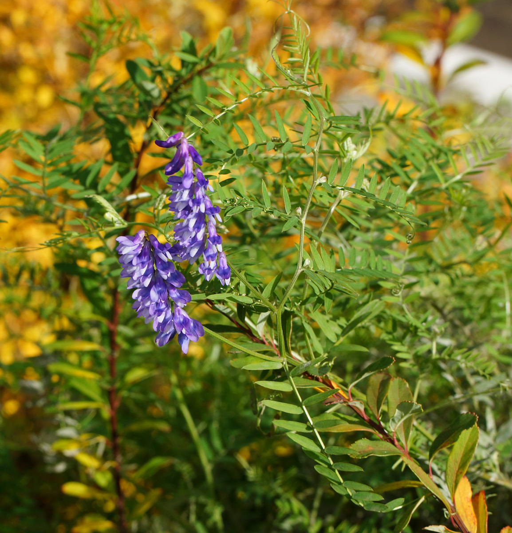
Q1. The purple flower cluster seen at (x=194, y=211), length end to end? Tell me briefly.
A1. My estimate is 5.8 cm.

